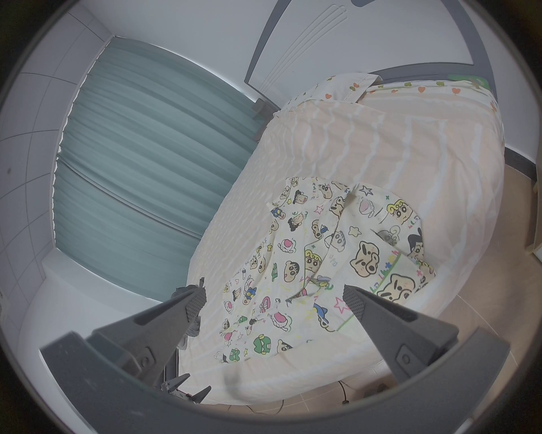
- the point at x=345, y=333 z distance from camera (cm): 16.7
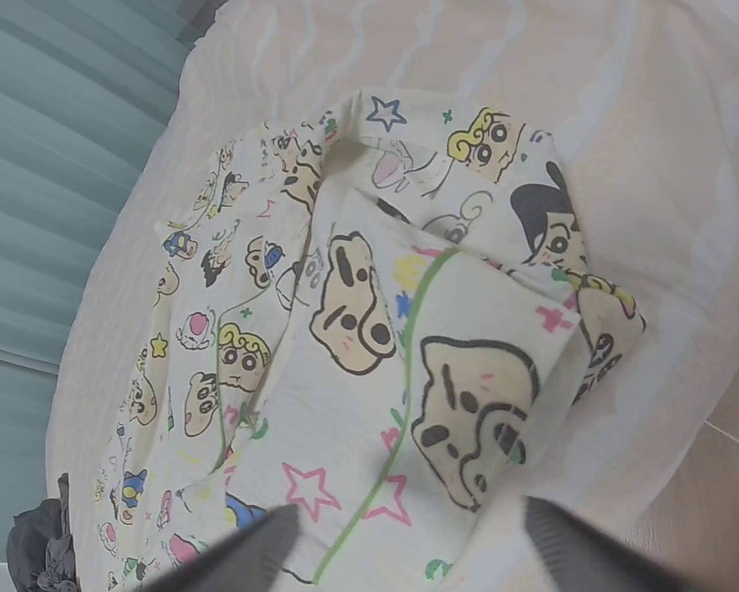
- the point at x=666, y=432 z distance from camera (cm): 8.3
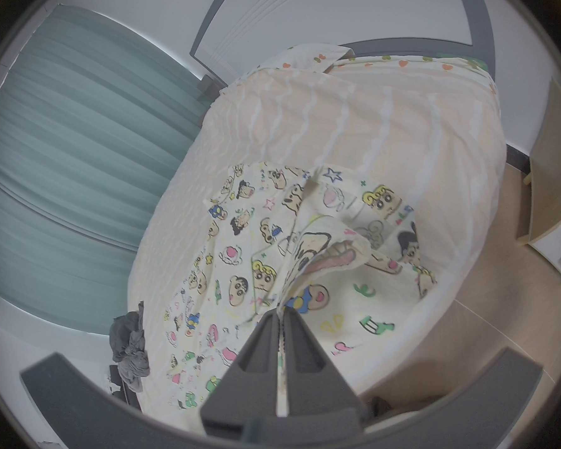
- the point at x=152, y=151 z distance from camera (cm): 110.7
